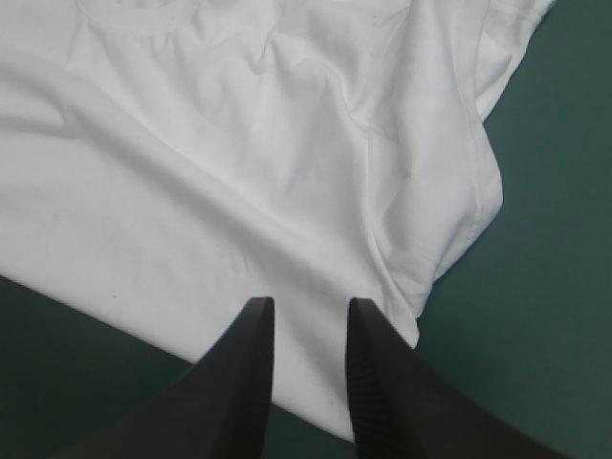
what depth is pixel (168, 338) at
=> 0.299m
What distance is pixel (474, 244) from the camera at?
=> 0.274m
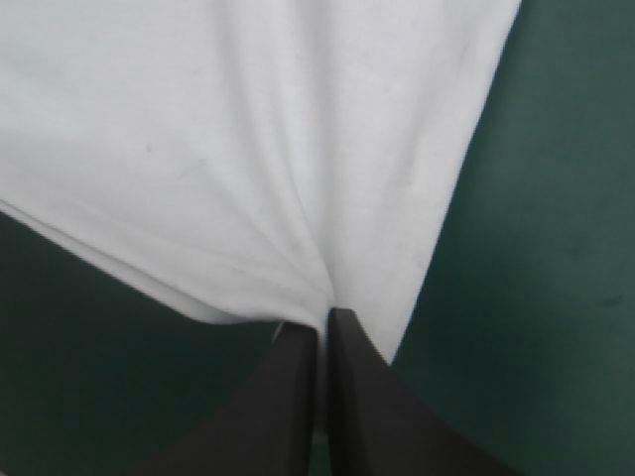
what depth is pixel (494, 223) at
=> 0.195m
What distance is pixel (523, 74) from the camera at?
=> 0.195m
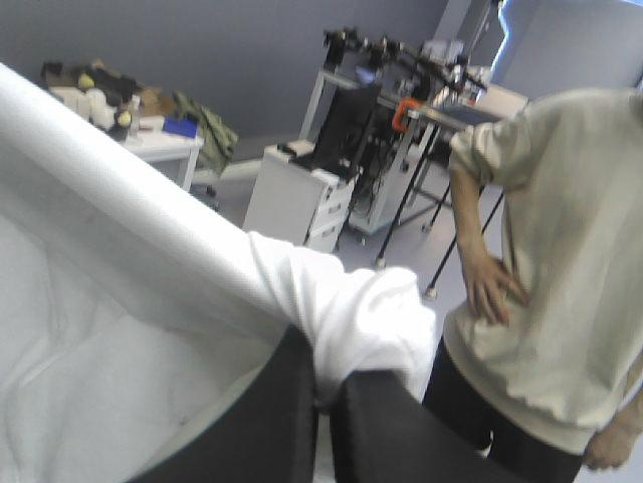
what depth is pixel (413, 255) at
=> 3.027m
What distance is pixel (167, 84) from the camera at?
=> 2.593m
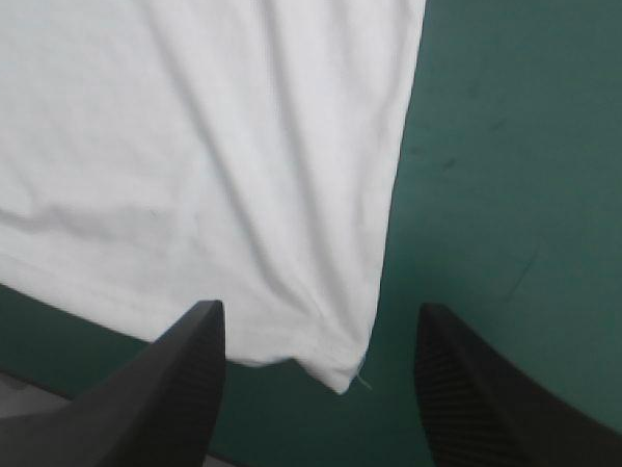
what depth is pixel (496, 449) at
=> 0.075m
What distance is pixel (387, 85) from the camera at?
=> 0.253m
